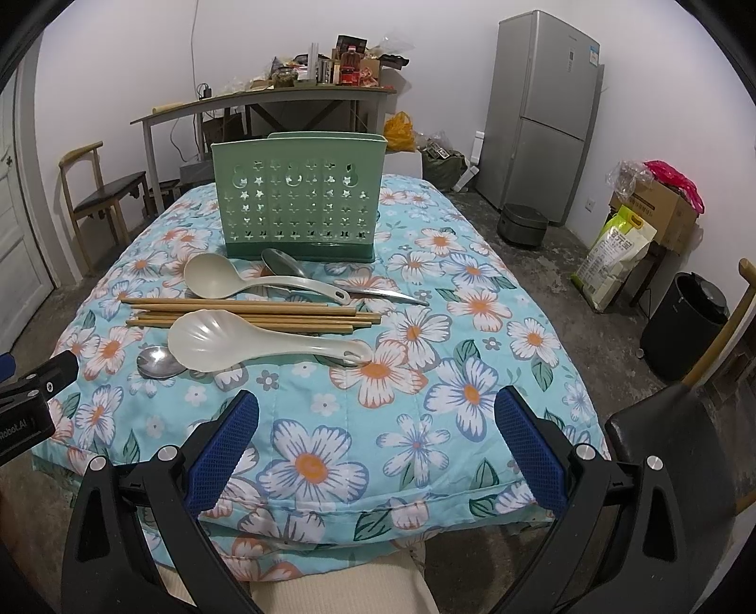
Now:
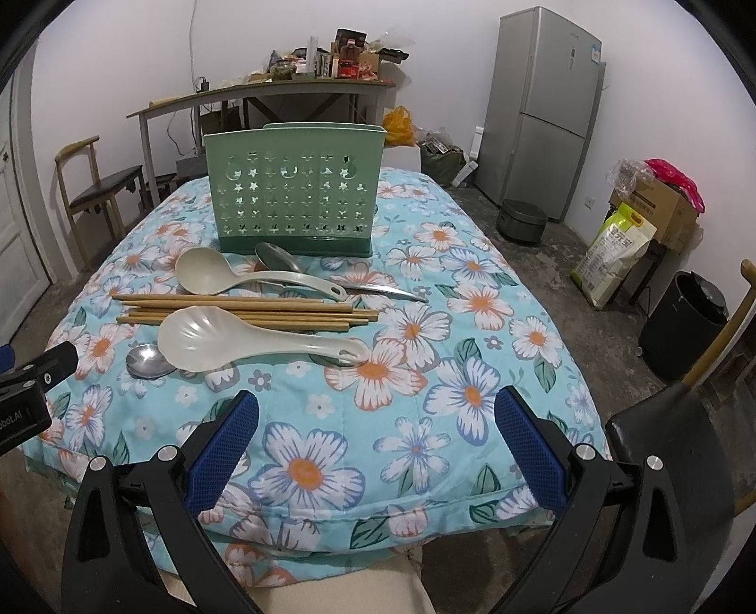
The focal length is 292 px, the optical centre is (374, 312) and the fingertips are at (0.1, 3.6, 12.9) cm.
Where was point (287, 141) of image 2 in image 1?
[292, 150]
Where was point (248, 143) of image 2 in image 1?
[253, 152]
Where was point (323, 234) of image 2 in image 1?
[327, 241]
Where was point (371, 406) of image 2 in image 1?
[374, 404]
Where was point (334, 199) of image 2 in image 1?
[337, 206]
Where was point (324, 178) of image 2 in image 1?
[327, 186]
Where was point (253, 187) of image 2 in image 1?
[258, 194]
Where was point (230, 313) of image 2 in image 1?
[238, 316]
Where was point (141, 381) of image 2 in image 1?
[152, 381]
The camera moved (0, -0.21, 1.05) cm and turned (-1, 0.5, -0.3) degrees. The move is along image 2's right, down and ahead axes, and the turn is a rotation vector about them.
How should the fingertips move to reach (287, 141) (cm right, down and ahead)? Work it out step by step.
In image 1: (292, 150)
Lens distortion: too large to triangulate
Estimated depth ≈ 23.1 cm
Right of the camera ≈ -8.1 cm
Down from the camera ≈ -16.0 cm
From the fingertips = (right, down, depth) − fingertips = (-8.1, -16.0, 23.1) − (0.1, 3.6, 12.9) = (-8.2, -19.6, 10.2) cm
Would closing now pinch that exact spot? no
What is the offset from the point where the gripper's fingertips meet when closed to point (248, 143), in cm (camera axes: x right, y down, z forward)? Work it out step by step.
In image 1: (253, 152)
Lens distortion: too large to triangulate
Estimated depth ≈ 22.6 cm
Right of the camera ≈ -12.1 cm
Down from the camera ≈ -16.2 cm
From the fingertips = (right, down, depth) − fingertips = (-12.1, -16.2, 22.6) − (0.1, 3.6, 12.9) = (-12.2, -19.8, 9.7) cm
Would closing now pinch that exact spot? no
